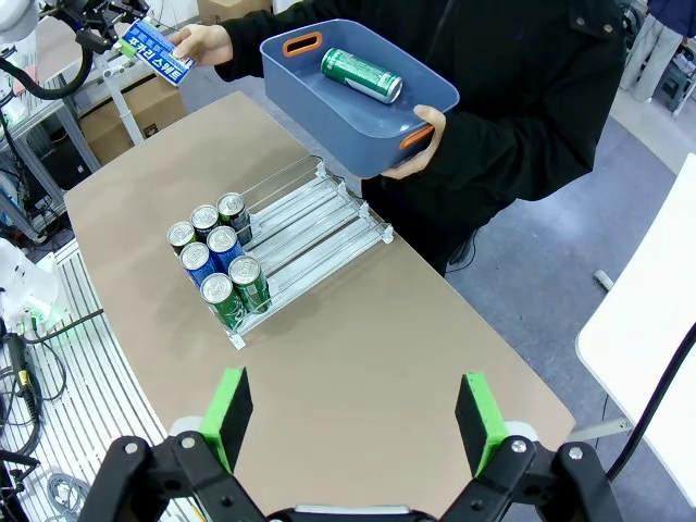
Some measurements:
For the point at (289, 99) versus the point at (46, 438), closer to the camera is the point at (289, 99).
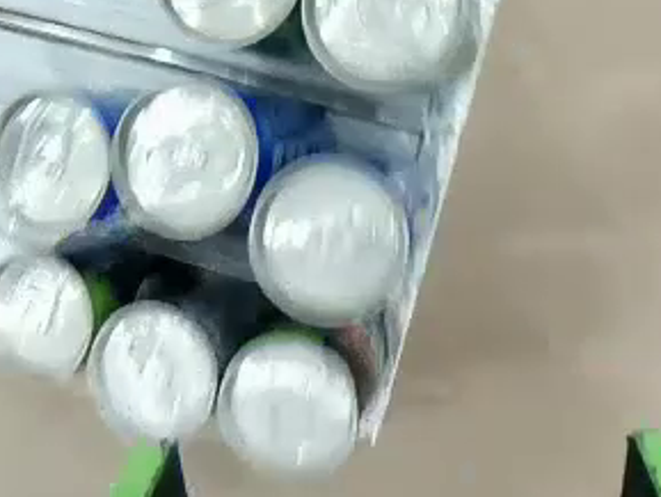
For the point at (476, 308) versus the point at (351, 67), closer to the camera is the point at (351, 67).
